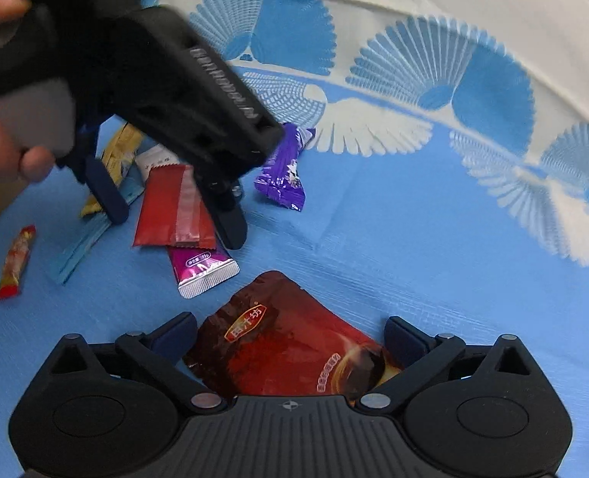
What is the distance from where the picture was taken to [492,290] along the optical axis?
0.165 meters

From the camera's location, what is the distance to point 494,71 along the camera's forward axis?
259mm

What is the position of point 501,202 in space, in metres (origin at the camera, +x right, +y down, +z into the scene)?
(0.209, -0.039, 0.233)

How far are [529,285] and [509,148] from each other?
239mm

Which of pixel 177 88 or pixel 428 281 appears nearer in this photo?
pixel 177 88

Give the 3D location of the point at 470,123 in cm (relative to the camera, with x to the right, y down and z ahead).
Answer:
(23.6, -15.8, 31.1)

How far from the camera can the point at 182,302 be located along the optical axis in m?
0.150

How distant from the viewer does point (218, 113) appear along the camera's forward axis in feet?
0.305

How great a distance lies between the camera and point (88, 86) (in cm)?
8.5

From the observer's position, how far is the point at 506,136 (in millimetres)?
296

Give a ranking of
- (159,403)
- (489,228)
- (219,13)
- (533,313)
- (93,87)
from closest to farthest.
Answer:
(159,403), (93,87), (533,313), (489,228), (219,13)

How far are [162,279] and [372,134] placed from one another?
24.5cm

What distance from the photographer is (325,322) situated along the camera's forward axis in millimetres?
145

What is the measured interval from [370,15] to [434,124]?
0.561 feet

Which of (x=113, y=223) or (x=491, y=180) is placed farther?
(x=491, y=180)

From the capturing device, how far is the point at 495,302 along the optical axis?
0.519ft

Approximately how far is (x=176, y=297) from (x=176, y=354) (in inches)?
2.09

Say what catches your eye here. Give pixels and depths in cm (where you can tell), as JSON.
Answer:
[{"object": "small red-and-yellow candy", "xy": [16, 261]}, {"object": "magenta sachet", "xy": [200, 267], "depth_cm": 16.1}, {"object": "light blue stick", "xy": [83, 246], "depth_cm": 16.5}, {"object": "dark red pouch", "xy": [294, 346], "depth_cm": 13.2}]
